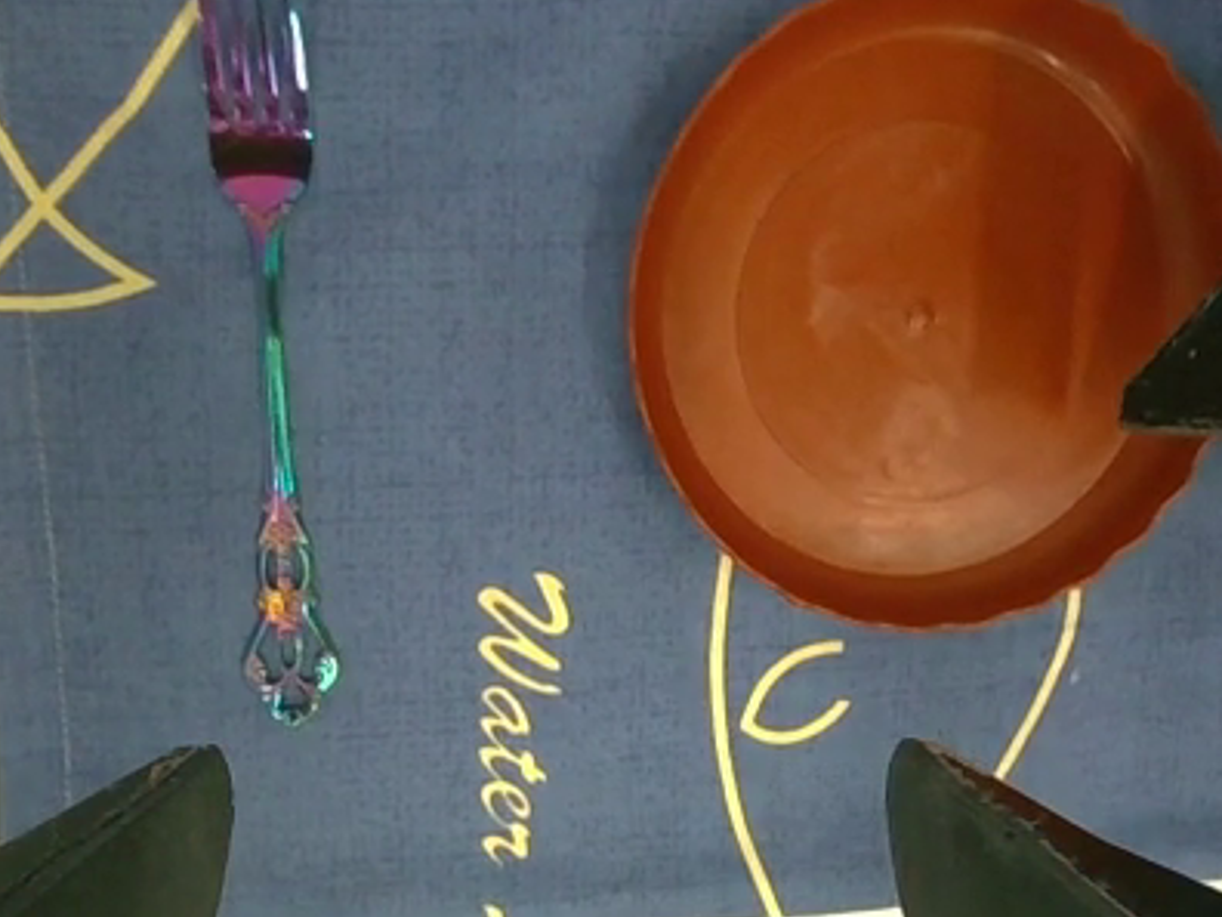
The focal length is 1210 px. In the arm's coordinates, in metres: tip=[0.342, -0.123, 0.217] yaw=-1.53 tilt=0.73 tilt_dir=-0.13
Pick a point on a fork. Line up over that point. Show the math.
Fork: at (254, 35)
Spot straight below the gripper: (459, 580)
Error right in the picture ~ -0.050 m
Error up in the picture ~ 0.142 m
Picture right, in the arm's axes = (cos(yaw), sin(yaw)) = (cos(-1.53), sin(-1.53)) = (0.041, -0.999)
Picture up, in the arm's axes = (-sin(yaw), cos(yaw)) = (0.999, 0.041)
Move = error right * picture right + error up * picture up = -0.050 * (0.041, -0.999) + 0.142 * (0.999, 0.041) = (0.140, 0.056) m
Goal = tip + move = (0.342, -0.123) + (0.140, 0.056) = (0.482, -0.067) m
Length of the move = sqrt(0.140**2 + 0.056**2) = 0.151 m
Lined up to begin with (within 0.02 m)? 0.151 >= 0.02, so no
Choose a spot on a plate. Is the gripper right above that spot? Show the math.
Plate: at (945, 205)
Spot straight below the gripper: (459, 580)
Error right in the picture ~ 0.135 m
Error up in the picture ~ 0.104 m
Picture right, in the arm's axes = (cos(yaw), sin(yaw)) = (cos(-1.53), sin(-1.53)) = (0.041, -0.999)
Picture up, in the arm's axes = (-sin(yaw), cos(yaw)) = (0.999, 0.041)
Move = error right * picture right + error up * picture up = 0.135 * (0.041, -0.999) + 0.104 * (0.999, 0.041) = (0.109, -0.131) m
Goal = tip + move = (0.342, -0.123) + (0.109, -0.131) = (0.451, -0.254) m
Length of the move = sqrt(0.109**2 + (-0.131)**2) = 0.170 m
Lined up (within 0.02 m)? 0.170 >= 0.02, so no
